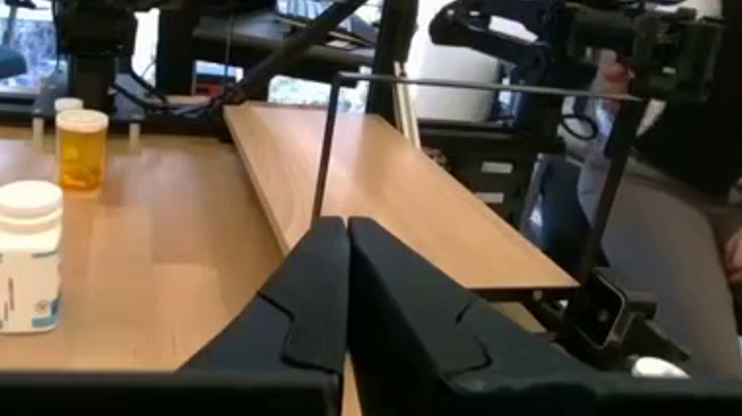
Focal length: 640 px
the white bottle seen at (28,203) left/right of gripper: left
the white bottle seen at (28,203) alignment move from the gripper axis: left: 16.3 cm, down: 10.5 cm
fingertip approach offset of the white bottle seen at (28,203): 23.8 cm
